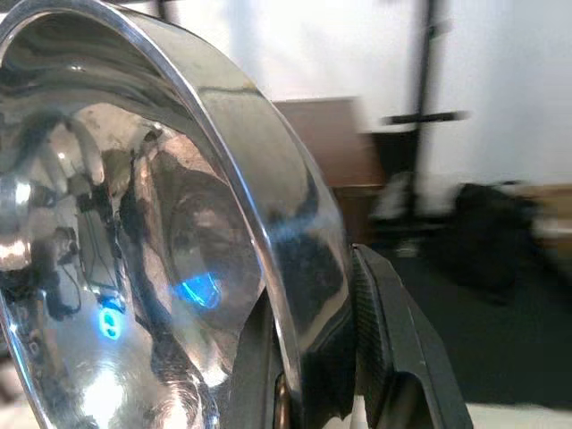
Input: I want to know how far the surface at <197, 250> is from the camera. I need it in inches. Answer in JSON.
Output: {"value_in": 5.9}
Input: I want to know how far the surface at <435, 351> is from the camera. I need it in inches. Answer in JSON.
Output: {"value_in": 2.7}
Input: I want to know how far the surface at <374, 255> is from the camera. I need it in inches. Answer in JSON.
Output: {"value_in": 3.4}
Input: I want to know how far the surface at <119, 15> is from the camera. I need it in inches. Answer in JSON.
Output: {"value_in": 2.7}
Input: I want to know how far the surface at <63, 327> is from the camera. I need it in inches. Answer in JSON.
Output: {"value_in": 7.0}
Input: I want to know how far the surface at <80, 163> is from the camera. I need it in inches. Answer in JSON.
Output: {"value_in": 6.2}
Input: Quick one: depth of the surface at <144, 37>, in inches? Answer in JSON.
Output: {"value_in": 2.6}
